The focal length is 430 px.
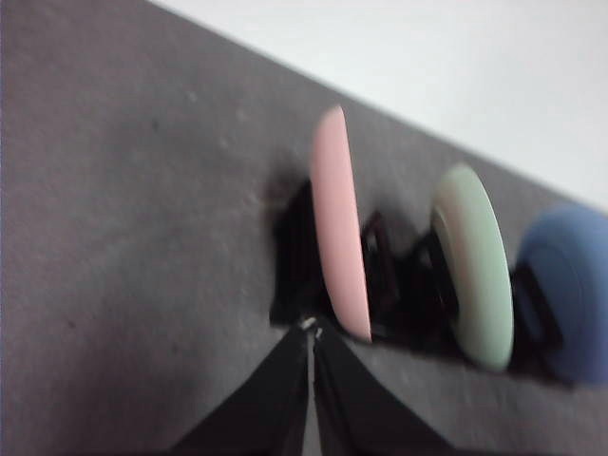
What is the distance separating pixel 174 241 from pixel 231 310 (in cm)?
8.1

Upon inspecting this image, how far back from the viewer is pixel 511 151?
0.87m

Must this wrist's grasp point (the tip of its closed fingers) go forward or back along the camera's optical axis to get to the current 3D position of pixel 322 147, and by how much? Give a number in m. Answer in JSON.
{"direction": "forward", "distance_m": 0.181}

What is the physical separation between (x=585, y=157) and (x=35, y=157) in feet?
3.13

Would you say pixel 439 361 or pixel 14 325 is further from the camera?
pixel 439 361

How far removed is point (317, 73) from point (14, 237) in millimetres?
545

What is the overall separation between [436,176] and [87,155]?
52.3cm

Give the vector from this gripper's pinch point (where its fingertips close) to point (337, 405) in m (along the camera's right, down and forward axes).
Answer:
(0.004, 0.003, -0.043)

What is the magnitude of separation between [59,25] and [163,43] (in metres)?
0.12

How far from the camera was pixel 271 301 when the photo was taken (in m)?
0.40

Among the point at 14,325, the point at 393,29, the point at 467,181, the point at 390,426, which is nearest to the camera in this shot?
the point at 390,426

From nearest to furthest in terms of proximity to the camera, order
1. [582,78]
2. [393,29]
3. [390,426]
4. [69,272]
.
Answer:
[390,426]
[69,272]
[393,29]
[582,78]

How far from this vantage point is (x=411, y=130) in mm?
786

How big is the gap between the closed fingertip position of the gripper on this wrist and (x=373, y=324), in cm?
29.3

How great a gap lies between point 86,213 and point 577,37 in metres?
0.76

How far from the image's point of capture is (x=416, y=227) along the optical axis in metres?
0.59

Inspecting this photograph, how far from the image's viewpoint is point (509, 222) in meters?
0.74

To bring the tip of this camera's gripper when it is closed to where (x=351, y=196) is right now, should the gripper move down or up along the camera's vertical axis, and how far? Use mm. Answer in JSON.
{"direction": "up", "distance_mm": 51}

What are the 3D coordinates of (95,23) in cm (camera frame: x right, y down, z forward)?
(-26.5, -25.3, 53.3)

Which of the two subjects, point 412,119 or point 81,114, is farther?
point 412,119

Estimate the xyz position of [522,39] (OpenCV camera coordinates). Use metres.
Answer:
(0.340, -0.306, 0.700)

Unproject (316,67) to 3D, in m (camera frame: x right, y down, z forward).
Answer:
(0.009, -0.270, 0.726)

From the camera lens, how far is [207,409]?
310 millimetres

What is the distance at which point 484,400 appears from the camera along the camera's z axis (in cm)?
44.5

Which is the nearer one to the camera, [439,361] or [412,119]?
[439,361]

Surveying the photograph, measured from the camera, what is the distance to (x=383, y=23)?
0.68m

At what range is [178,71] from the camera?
552 mm
